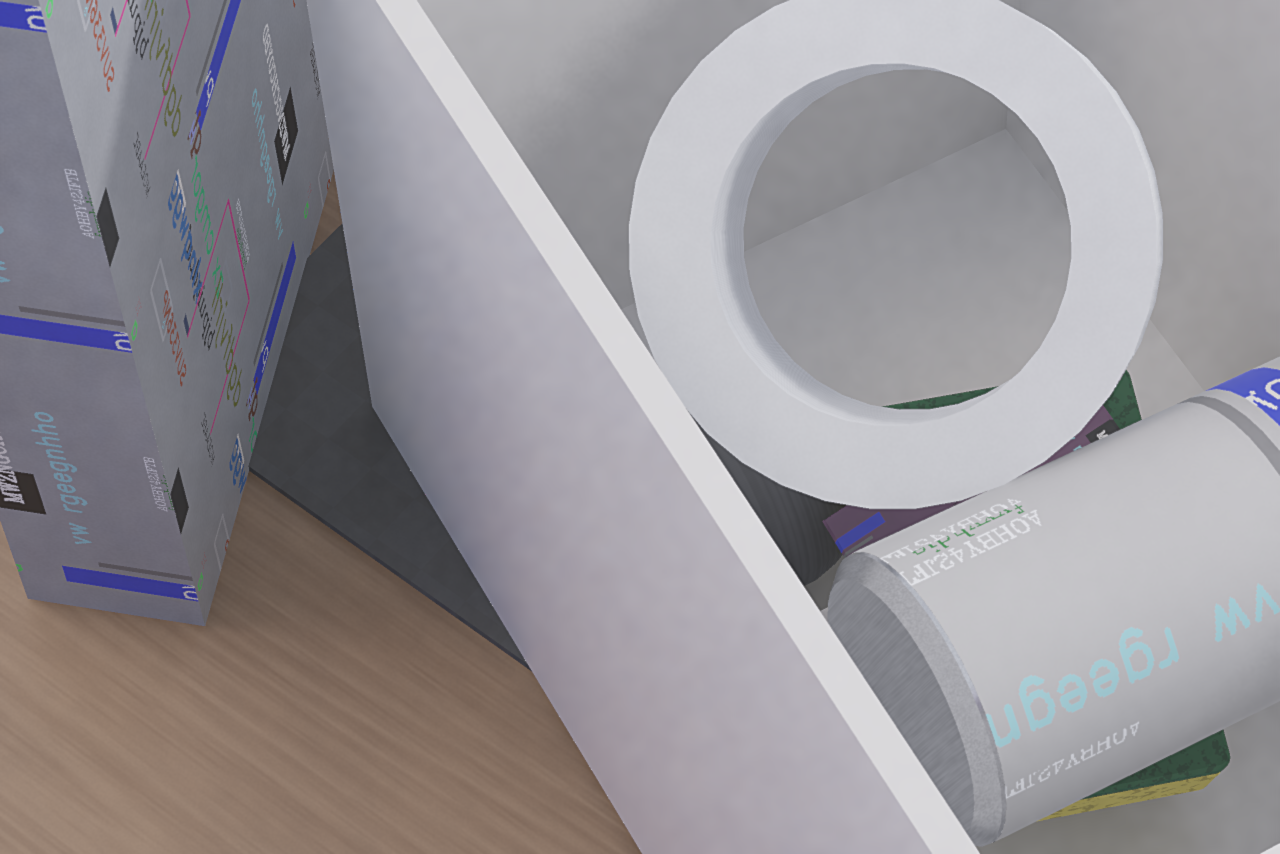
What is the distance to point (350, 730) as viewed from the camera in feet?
2.90

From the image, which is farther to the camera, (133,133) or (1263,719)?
(1263,719)

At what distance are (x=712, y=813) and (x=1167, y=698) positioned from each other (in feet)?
0.37

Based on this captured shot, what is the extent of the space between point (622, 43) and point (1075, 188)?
15.8 cm

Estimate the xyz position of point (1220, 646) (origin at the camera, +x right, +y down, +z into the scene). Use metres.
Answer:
(0.118, 0.045, 0.712)

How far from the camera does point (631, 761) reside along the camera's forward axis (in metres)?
0.82

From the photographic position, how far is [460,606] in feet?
2.95

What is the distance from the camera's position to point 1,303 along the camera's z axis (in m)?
0.78

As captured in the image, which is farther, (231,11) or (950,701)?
(231,11)

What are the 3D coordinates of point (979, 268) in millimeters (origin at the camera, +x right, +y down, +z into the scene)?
(92, -43, 947)

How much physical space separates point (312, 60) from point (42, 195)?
197 mm

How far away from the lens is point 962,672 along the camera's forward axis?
69.4cm

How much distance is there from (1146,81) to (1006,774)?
0.785 feet

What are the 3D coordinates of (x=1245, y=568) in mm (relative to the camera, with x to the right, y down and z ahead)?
(123, 29, 712)

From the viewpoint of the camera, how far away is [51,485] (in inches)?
33.47

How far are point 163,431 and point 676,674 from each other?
15.6cm

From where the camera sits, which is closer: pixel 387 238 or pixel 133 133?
pixel 133 133

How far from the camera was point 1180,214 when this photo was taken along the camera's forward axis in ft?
2.92

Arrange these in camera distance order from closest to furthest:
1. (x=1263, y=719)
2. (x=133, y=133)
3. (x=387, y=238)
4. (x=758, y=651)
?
(x=758, y=651) → (x=133, y=133) → (x=387, y=238) → (x=1263, y=719)

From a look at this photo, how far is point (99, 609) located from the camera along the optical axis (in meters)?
0.90

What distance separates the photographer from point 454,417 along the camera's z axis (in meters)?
0.84

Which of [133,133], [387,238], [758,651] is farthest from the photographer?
[387,238]

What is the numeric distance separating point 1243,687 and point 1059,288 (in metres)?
0.24
